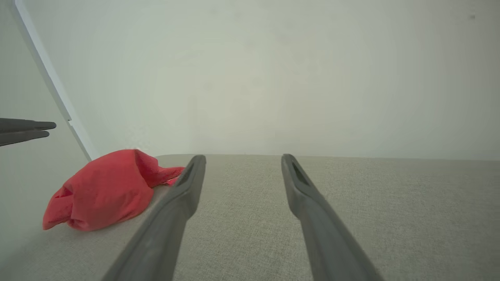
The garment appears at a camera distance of 26.6 centimeters.
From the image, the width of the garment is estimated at 10.5 centimeters.
